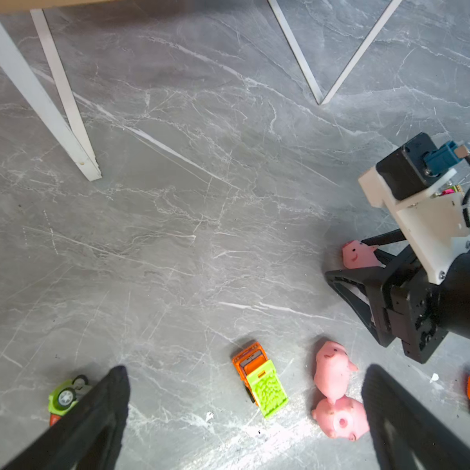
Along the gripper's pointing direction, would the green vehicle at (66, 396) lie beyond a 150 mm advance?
no

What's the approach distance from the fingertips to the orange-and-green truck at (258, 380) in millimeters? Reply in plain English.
Along where the gripper points, the separation between its tips and the orange-and-green truck at (258, 380) is 83 mm.

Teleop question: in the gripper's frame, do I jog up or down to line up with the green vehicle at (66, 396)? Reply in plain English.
In the gripper's frame, pointing straight at the green vehicle at (66, 396) requires the gripper to move down.

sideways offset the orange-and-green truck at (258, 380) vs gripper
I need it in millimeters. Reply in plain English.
To line the gripper up with the orange-and-green truck at (258, 380), it needs to move 10 mm right.

